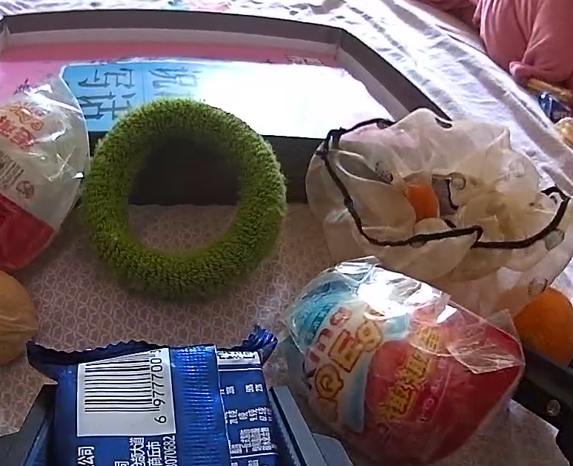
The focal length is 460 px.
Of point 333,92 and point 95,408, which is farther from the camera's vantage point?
point 333,92

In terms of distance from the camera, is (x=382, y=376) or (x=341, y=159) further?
(x=341, y=159)

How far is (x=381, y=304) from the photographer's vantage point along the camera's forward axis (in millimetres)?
132

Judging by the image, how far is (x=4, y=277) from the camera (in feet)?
0.42

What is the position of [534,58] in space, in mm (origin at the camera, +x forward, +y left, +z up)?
(612, -408, 274)

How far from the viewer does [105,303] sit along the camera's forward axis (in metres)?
0.15

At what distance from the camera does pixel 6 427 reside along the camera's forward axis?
11.1cm

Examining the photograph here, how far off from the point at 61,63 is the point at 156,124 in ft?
0.66

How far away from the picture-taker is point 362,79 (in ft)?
1.19

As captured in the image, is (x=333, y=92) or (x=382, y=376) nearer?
(x=382, y=376)

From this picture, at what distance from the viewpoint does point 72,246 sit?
0.16 meters

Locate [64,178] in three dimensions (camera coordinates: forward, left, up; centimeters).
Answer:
(14.0, 7.3, 2.0)

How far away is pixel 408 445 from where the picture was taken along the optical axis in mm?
115

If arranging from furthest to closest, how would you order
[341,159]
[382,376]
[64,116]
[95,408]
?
[341,159]
[64,116]
[382,376]
[95,408]

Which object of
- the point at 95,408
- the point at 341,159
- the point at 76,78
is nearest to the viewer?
the point at 95,408

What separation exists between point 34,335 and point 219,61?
0.889 ft

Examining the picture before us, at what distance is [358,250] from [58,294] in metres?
0.11

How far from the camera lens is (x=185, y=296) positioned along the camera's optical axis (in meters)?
0.15

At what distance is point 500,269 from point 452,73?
427mm

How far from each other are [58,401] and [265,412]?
1.88 inches

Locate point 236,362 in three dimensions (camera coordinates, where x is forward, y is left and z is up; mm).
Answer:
(106, 11, -31)

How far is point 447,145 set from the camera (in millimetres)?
174

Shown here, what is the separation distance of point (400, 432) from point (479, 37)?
34.94 inches
